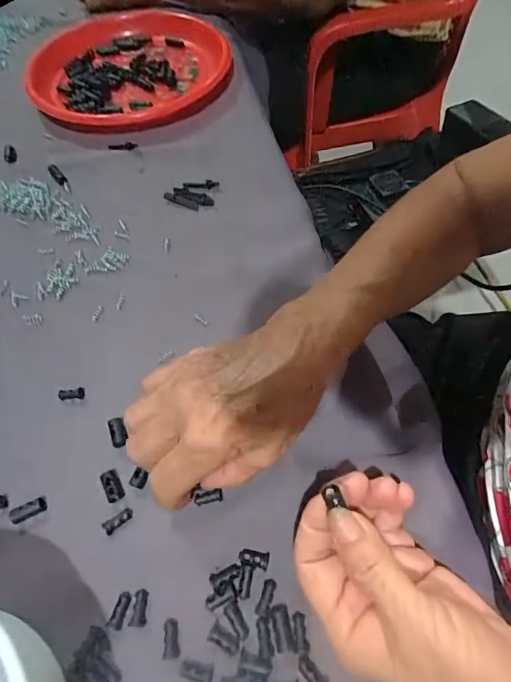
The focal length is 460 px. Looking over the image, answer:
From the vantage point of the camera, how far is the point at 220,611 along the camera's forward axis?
24.6 centimetres

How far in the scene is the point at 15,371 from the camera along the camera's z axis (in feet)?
1.105

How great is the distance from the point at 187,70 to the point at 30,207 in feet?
0.846

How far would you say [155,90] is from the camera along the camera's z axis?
1.685 ft

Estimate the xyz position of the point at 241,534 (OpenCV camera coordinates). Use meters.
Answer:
(-0.008, 0.112, 0.266)

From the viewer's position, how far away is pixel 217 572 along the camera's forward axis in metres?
0.258

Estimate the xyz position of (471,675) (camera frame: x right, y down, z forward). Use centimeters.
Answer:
(8.5, 13.1, 17.7)

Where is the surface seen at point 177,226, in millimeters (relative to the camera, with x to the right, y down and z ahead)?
(-69, -101, 406)

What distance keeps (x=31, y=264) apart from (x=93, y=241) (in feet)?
0.174

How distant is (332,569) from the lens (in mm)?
217

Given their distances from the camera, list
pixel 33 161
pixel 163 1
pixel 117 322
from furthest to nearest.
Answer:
pixel 163 1 > pixel 33 161 > pixel 117 322

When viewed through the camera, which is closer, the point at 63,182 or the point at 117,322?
the point at 117,322

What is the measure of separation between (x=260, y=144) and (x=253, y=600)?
1.230 ft

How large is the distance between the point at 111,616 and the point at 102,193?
0.344 m

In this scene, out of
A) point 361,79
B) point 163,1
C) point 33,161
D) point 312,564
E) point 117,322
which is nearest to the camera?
point 312,564

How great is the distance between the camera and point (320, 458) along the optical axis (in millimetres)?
277

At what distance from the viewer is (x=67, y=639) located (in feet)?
0.795

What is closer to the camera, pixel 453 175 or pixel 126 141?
pixel 453 175

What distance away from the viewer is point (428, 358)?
44.7 centimetres

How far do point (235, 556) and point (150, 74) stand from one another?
1.657 feet

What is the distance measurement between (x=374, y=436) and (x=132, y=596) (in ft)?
0.549

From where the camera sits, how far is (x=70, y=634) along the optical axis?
244 mm
